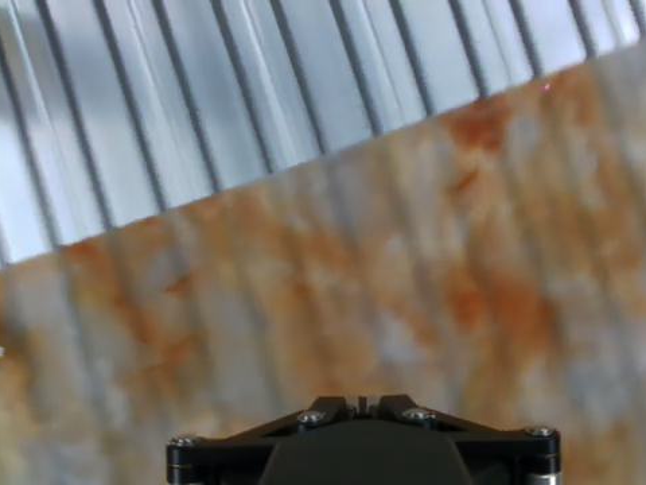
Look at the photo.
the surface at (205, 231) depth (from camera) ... 443 mm
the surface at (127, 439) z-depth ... 442 mm
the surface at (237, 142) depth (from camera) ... 445 mm
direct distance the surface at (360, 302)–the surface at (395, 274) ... 32 mm
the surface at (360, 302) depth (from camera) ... 432 mm
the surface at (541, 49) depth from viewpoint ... 428 mm
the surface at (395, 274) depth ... 431 mm
